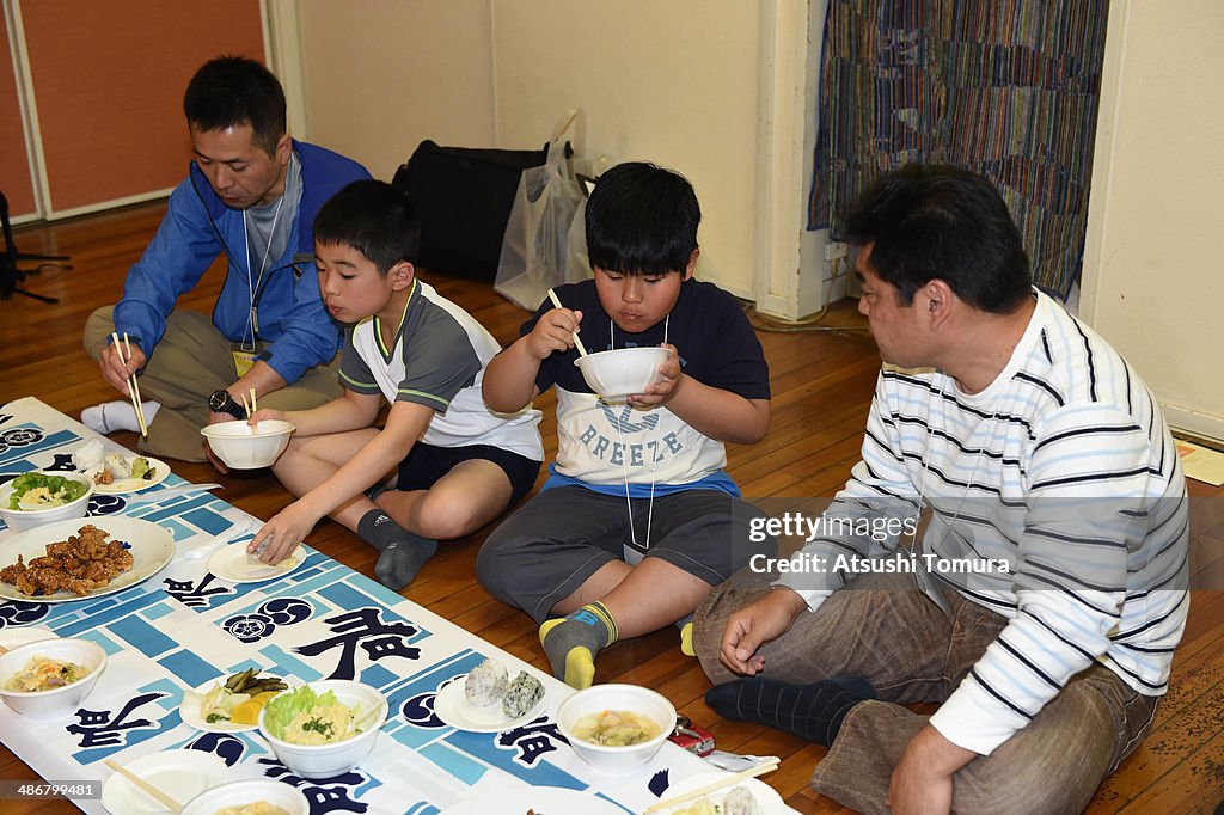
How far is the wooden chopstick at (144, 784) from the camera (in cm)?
160.1
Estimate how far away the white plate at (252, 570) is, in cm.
224.0
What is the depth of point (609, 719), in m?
1.691
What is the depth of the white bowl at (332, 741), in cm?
165.4
